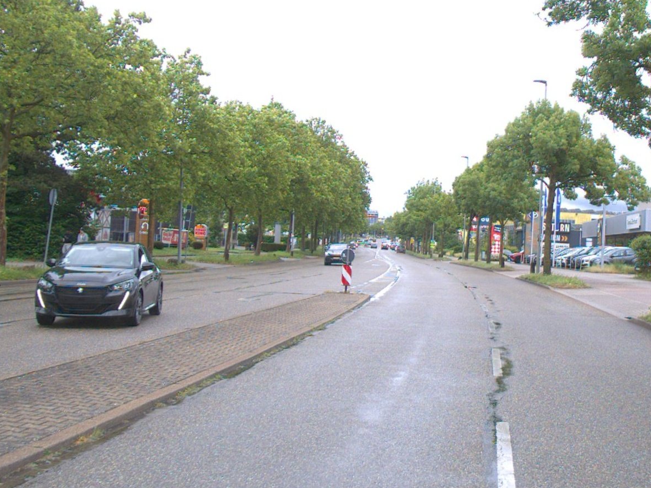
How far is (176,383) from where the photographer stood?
30.5 ft

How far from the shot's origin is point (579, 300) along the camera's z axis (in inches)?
1089

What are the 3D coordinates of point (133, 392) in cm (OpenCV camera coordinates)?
(-179, 133, 859)

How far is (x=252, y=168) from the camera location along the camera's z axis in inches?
2306

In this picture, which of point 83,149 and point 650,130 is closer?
point 650,130

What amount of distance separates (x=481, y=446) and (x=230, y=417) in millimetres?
2252

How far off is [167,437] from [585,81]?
51.5ft

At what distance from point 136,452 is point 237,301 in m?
16.2

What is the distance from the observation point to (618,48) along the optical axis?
18508 mm

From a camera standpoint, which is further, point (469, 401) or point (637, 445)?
point (469, 401)

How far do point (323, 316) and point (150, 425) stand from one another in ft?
36.9

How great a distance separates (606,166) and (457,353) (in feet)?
96.3

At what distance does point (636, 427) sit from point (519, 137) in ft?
114

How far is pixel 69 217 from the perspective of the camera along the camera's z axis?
50.3 m

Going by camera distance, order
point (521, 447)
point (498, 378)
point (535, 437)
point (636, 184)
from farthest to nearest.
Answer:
point (636, 184) > point (498, 378) > point (535, 437) > point (521, 447)

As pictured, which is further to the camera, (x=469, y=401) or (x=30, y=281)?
(x=30, y=281)

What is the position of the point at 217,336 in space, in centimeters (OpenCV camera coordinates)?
(-162, 134, 1379)

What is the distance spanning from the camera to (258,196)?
202 ft

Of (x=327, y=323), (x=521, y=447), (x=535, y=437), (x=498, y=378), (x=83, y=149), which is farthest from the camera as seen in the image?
(x=83, y=149)

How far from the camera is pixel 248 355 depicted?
1183 centimetres

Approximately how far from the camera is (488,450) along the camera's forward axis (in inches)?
268

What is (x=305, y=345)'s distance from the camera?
1370 cm

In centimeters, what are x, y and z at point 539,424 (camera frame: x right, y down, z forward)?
(189, 152, 777)
